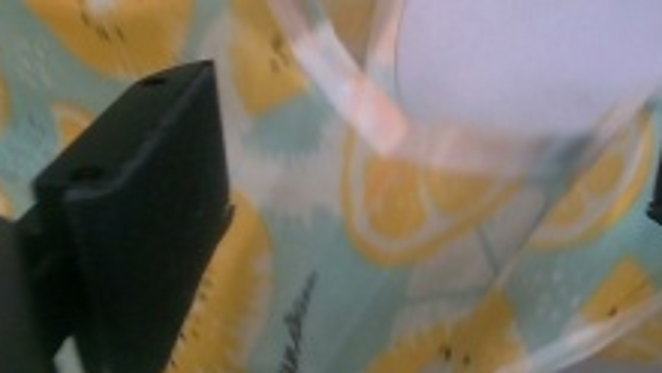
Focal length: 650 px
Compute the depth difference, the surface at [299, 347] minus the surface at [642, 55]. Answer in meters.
About -0.031 m.
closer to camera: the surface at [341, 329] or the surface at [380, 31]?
The nearer one is the surface at [341, 329].
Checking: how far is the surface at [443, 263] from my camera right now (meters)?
Depth: 0.147 m.
